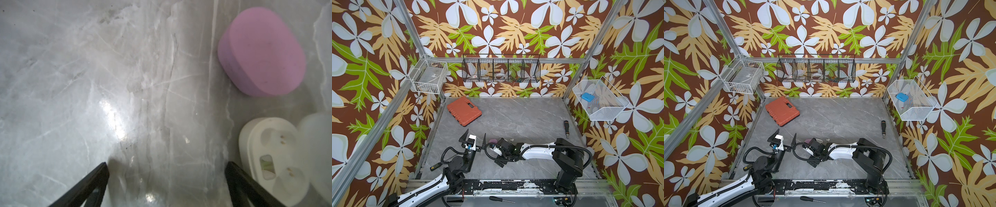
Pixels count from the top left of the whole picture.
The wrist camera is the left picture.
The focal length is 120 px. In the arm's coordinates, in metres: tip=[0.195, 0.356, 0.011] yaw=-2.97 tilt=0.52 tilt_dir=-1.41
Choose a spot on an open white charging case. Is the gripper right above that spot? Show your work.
Open white charging case: at (269, 161)
Where the gripper would land: (164, 166)
Offset right in the picture ≈ 0.076 m
Offset up in the picture ≈ 0.010 m
Picture right, in the arm's axes = (cos(yaw), sin(yaw)) = (cos(-2.97), sin(-2.97)) = (-0.985, -0.171)
Picture up, in the arm's axes = (-sin(yaw), cos(yaw)) = (0.171, -0.985)
Move = offset right × picture right + offset up × picture up = 0.076 × (-0.985, -0.171) + 0.010 × (0.171, -0.985) = (-0.073, -0.023) m
Target = tip + move = (0.195, 0.356) + (-0.073, -0.023) = (0.122, 0.333) m
Distance to move = √((-0.073)² + (-0.023)²) = 0.077 m
Lined up (within 0.02 m)? 0.077 ≥ 0.02, so no
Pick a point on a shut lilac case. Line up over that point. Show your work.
Shut lilac case: at (262, 52)
Where the gripper would land: (164, 166)
Offset right in the picture ≈ 0.064 m
Offset up in the picture ≈ 0.080 m
Picture right, in the arm's axes = (cos(yaw), sin(yaw)) = (cos(-2.97), sin(-2.97)) = (-0.985, -0.171)
Picture up, in the arm's axes = (-sin(yaw), cos(yaw)) = (0.171, -0.985)
Move = offset right × picture right + offset up × picture up = 0.064 × (-0.985, -0.171) + 0.080 × (0.171, -0.985) = (-0.049, -0.090) m
Target = tip + move = (0.195, 0.356) + (-0.049, -0.090) = (0.146, 0.266) m
Distance to move = √((-0.049)² + (-0.090)²) = 0.102 m
Lined up before moving (within 0.02 m)? 0.102 ≥ 0.02, so no
